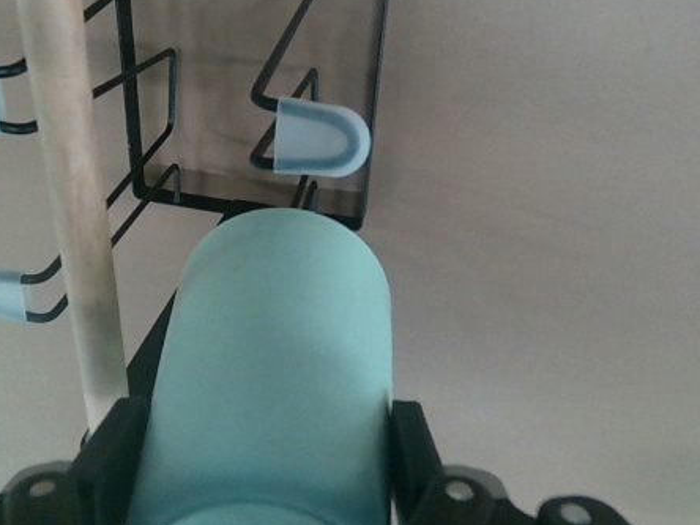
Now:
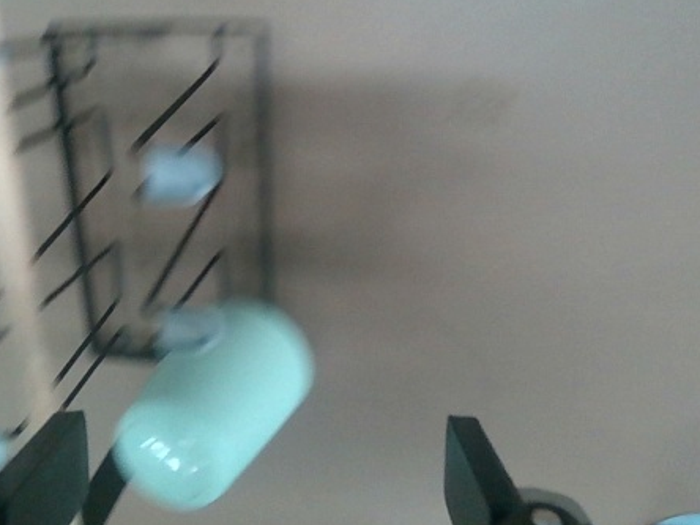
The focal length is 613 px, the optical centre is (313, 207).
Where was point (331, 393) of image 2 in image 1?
[430, 264]
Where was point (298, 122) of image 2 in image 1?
out of view
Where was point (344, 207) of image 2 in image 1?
[490, 15]
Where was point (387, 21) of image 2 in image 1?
out of view
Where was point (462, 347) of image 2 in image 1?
[611, 219]
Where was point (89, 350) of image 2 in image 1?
[131, 189]
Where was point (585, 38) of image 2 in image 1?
out of view
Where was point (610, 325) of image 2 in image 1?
out of view
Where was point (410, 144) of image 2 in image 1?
out of view
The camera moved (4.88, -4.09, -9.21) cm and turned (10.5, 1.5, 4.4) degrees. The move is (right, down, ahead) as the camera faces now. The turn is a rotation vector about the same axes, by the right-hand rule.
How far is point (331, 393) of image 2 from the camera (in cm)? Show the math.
Same point in image 1: (430, 264)
Lens distortion: small
Corrected for the turn = (430, 264) rotated by (-10.5, -1.5, -4.4) degrees = (426, 371)
Disparity in x = 426 − 331 = 95 px
Pixels from centre = 426 − 313 = 113 px
Depth = (focal length × move right − pixels from centre × move ahead) ÷ disparity = (613 × 4.88 − 113 × (-9.21)) ÷ 95 = (2991.44 − (-1040.73)) ÷ 95 = 4032.17 ÷ 95 = 42.4 cm
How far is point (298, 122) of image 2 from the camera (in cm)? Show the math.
Same point in image 1: out of view, so can't triangulate
Depth ≈ 36.8 cm
